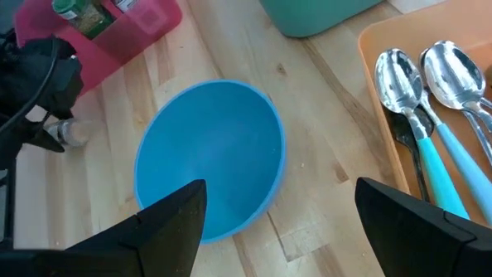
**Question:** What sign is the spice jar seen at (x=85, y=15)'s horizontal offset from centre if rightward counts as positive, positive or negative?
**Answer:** negative

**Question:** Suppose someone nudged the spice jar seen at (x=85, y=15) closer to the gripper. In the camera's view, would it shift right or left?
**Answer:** right

